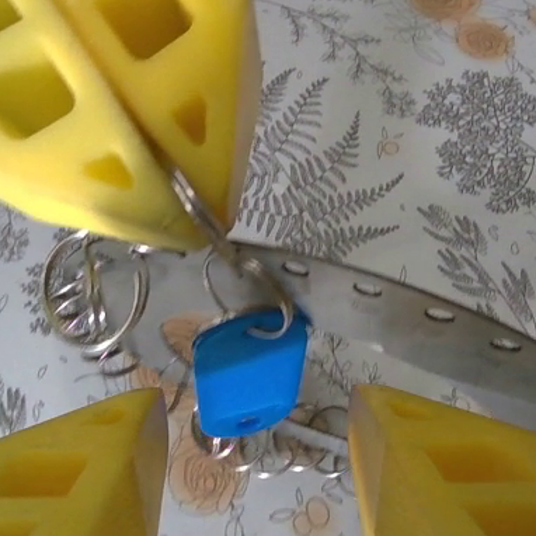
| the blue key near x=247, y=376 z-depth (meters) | 0.11 |
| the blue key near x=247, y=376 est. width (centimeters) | 2 |
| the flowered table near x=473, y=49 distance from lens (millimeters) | 292 |
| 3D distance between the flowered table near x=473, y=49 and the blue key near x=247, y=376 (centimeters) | 25 |
